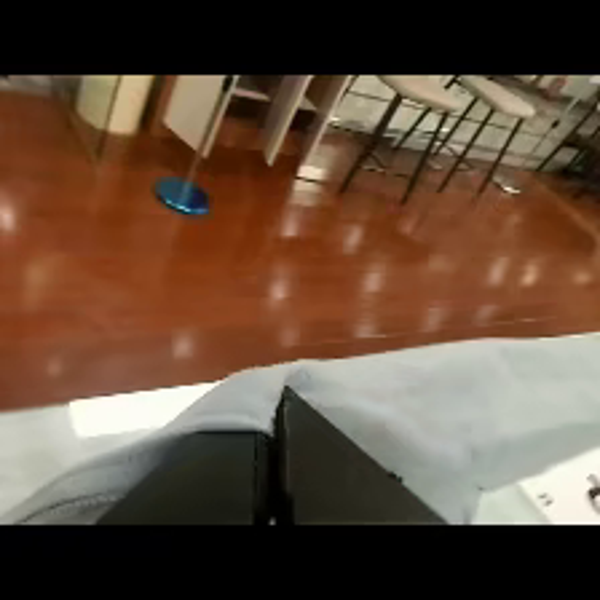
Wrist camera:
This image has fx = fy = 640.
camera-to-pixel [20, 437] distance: 74.9 cm
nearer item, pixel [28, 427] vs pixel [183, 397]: pixel [28, 427]
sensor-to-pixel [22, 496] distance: 69.8 cm
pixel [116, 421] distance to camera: 81.9 cm
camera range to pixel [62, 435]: 77.4 cm
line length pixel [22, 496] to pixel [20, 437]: 7.8 cm
